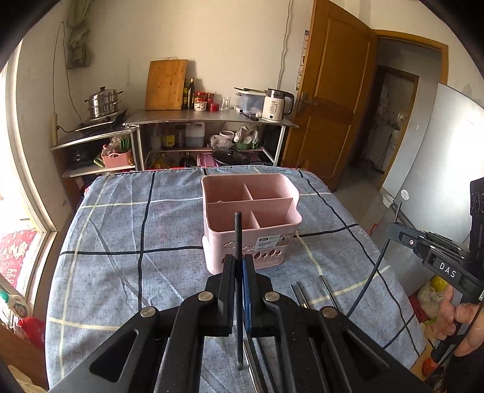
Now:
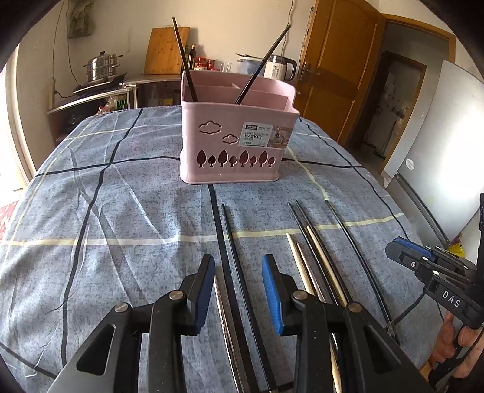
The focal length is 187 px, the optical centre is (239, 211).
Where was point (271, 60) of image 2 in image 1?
[269, 94]
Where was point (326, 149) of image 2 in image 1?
[325, 211]
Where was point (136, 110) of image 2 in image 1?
[148, 172]
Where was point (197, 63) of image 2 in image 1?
[197, 98]
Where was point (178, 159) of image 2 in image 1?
[201, 248]
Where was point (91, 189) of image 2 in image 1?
[133, 280]
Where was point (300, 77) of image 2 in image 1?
[298, 109]
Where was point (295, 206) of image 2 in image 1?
[296, 287]
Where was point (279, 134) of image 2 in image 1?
[285, 237]
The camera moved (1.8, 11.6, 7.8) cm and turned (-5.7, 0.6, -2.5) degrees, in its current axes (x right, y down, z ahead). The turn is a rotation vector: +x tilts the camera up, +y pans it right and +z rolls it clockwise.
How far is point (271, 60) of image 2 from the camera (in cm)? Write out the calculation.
In image 1: (269, 94)
Lens distortion: too large to triangulate
Depth: about 92.3 cm
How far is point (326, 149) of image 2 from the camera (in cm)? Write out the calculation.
In image 1: (325, 211)
Lens distortion: too large to triangulate
Depth: about 41.1 cm
